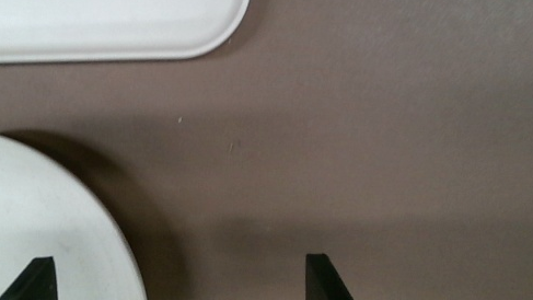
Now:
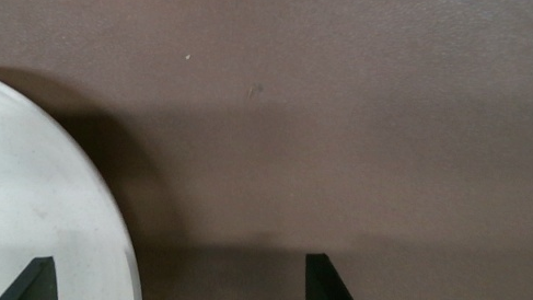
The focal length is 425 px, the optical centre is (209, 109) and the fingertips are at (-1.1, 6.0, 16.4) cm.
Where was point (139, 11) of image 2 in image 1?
[139, 83]
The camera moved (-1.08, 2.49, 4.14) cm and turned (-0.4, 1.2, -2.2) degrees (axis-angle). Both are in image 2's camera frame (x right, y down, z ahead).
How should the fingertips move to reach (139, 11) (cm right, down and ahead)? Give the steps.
In image 1: (139, 83)
Lens distortion: small
With the camera's turn undone = (139, 83) rotated by (0.4, -1.2, 2.2) degrees = (131, 77)
Shift in y = 77 − 11 = 66 px
Pixels from centre = 77 − 109 = -32 px
Depth = (focal length × move down − pixels from centre × move ahead) ÷ shift = (425 × 2.49 − (-32) × 4.14) ÷ 66 = (1058.25 − (-132.48)) ÷ 66 = 1190.73 ÷ 66 = 18.0 cm
Right of the camera = (x − centre x) × depth ÷ focal length = (139 − 209) × 18.0 ÷ 425 = -3.0 cm
Down from the camera = (y − centre y) × depth ÷ focal length = (11 − 109) × 18.0 ÷ 425 = -4.2 cm
Offset = (right, down, depth) − fingertips = (-3.0, -4.2, 18.0) − (-1.1, 6.0, 16.4) = (-1.9, -10.2, 1.6) cm
Would closing now pinch that exact spot? no
